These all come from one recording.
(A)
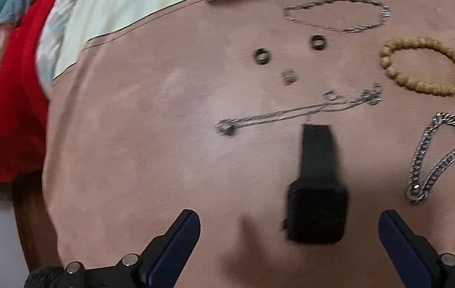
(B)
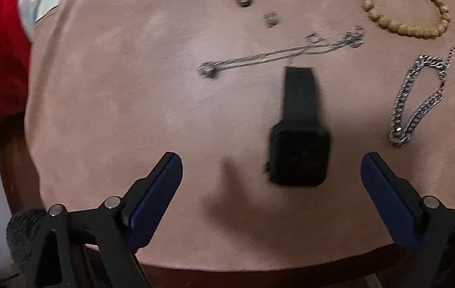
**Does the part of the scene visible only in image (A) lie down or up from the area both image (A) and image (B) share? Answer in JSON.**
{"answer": "up"}

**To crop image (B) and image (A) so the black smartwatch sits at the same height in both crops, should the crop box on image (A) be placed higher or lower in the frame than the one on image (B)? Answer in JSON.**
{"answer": "lower"}

